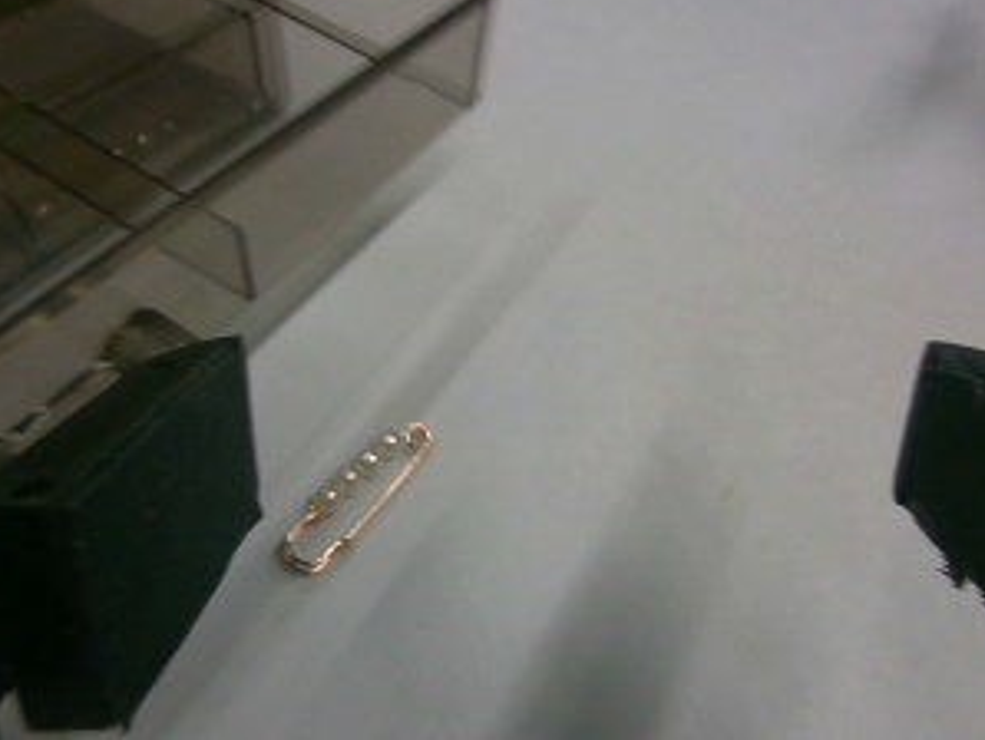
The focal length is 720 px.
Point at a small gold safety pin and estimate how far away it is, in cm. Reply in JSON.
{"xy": [398, 447], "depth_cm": 15.0}
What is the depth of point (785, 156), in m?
0.229
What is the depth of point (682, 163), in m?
0.221
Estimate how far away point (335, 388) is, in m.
0.158
